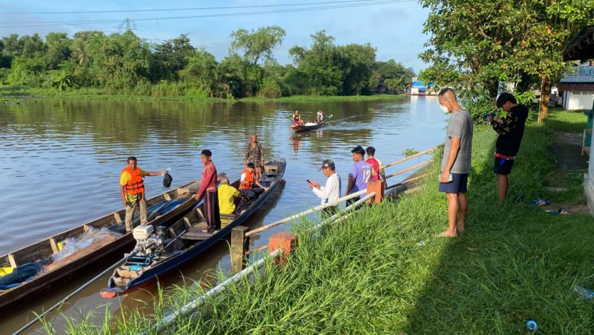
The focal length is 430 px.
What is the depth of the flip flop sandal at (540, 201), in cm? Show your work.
Edge pixels: (531, 201), (550, 202)
Actual size ≈ 33.7 cm
Apparent size = √((550 − 531)² + (202 − 201)²) = 19 px
Depth = focal length × actual size / apparent size = 430 × 33.7 / 19 = 762.7 cm
